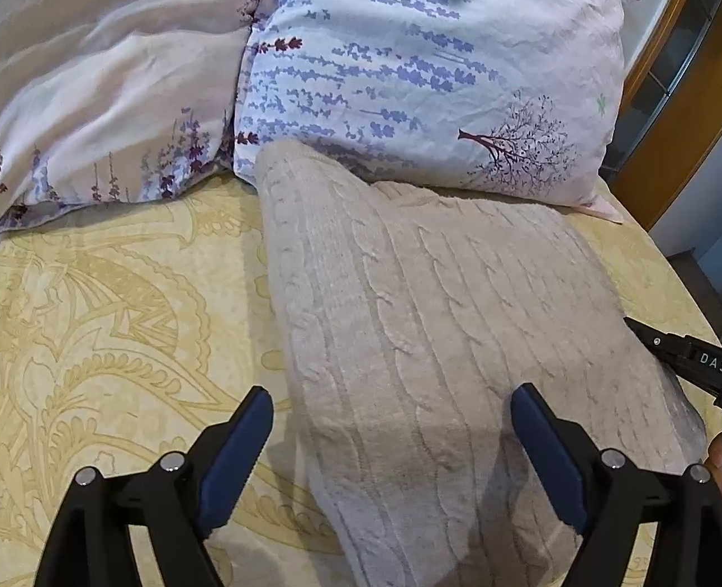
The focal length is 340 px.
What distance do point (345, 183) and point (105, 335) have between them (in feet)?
0.49

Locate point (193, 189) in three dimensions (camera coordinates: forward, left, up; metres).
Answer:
(0.214, 0.120, 0.073)

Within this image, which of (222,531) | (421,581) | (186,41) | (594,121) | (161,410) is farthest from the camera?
(594,121)

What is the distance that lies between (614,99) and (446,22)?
226 millimetres

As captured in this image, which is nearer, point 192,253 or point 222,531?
point 222,531

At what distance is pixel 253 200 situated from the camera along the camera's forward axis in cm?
21.8

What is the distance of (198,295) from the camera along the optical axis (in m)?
0.17

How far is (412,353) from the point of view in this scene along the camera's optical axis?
0.385 ft

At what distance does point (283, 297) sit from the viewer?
0.13 m

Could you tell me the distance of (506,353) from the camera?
129 millimetres

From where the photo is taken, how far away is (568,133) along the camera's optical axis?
240 mm

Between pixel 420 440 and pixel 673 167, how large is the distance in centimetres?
165.5

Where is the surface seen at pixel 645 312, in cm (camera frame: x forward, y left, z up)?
(26.3, -29.2, -1.8)

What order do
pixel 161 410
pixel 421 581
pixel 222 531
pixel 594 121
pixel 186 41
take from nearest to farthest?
pixel 421 581
pixel 222 531
pixel 161 410
pixel 186 41
pixel 594 121

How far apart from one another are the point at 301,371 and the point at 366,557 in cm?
6.6

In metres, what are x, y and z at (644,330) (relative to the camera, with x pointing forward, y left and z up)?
(0.179, -0.198, -0.025)

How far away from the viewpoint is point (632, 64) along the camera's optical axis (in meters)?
0.39

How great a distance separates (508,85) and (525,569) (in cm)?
28.6

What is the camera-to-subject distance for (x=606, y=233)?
0.34m

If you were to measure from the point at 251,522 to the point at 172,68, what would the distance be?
0.24m

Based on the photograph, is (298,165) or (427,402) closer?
(427,402)

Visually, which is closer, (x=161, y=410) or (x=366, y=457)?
(x=366, y=457)

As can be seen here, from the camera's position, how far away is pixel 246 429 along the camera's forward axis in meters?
0.09
